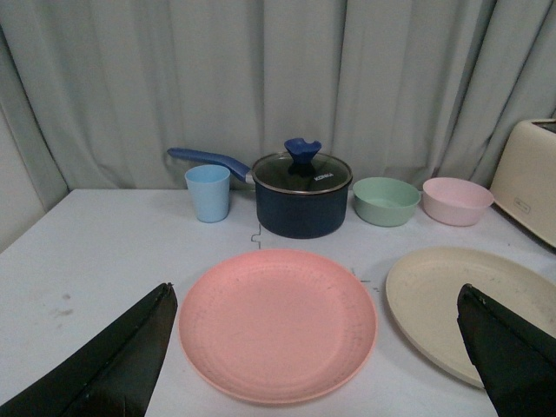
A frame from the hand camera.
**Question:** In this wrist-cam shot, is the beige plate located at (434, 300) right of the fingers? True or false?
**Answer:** true

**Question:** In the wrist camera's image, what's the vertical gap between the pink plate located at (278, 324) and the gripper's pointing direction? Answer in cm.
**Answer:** 25.4 centimetres down

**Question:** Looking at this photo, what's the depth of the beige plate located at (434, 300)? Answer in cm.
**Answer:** 44.3 centimetres

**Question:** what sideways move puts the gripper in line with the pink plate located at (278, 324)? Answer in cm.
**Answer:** 0.8 centimetres left

